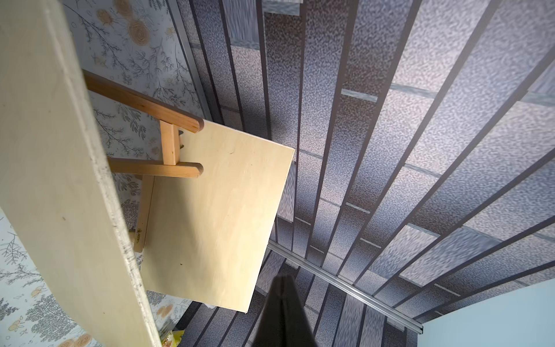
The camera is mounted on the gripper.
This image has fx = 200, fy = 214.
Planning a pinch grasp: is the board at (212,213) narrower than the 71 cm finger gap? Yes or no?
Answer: Yes
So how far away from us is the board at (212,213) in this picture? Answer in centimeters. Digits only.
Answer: 48
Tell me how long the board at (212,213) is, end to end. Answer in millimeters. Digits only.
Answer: 441
